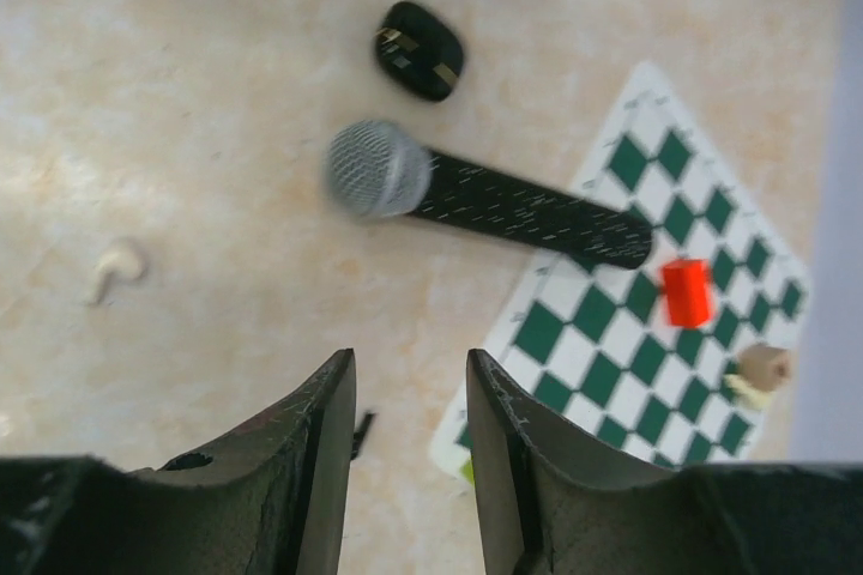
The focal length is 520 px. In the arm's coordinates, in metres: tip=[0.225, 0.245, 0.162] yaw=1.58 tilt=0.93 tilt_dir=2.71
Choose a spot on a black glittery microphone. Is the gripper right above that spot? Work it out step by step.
Black glittery microphone: pixel (392, 179)
Spot straight below the gripper: (277, 314)
Error right in the picture ≈ 0.042 m
Error up in the picture ≈ 0.068 m
Picture right, in the arm's axes = (cos(yaw), sin(yaw)) = (cos(1.58), sin(1.58)) = (-0.009, 1.000)
Picture up, in the arm's axes = (-sin(yaw), cos(yaw)) = (-1.000, -0.009)
Move = error right * picture right + error up * picture up = 0.042 * (-0.009, 1.000) + 0.068 * (-1.000, -0.009) = (-0.068, 0.041) m
Target = tip + move = (0.225, 0.245) + (-0.068, 0.041) = (0.157, 0.286) m
Distance to move = sqrt((-0.068)^2 + 0.041^2) = 0.079 m
Lined up (within 0.02 m)? 0.079 >= 0.02, so no
